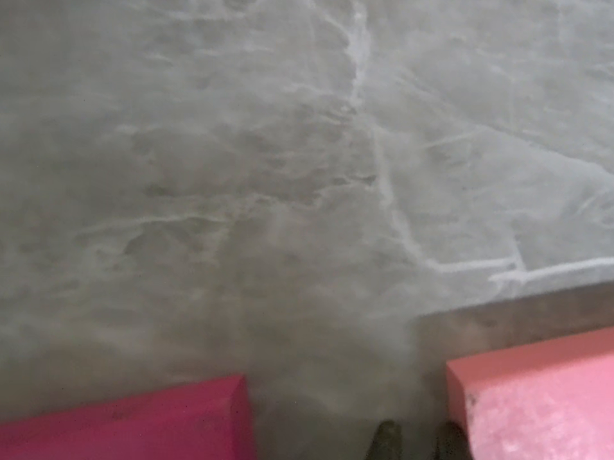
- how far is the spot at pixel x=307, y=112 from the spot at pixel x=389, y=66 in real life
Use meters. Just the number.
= 0.021
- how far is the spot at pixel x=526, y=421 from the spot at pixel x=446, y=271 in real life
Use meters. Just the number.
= 0.034
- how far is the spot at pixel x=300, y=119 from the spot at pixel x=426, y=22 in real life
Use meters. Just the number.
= 0.036
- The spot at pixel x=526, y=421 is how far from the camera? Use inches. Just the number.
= 3.3
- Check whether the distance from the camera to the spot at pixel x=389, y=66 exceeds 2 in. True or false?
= True.
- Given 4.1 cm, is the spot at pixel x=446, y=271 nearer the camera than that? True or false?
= False.
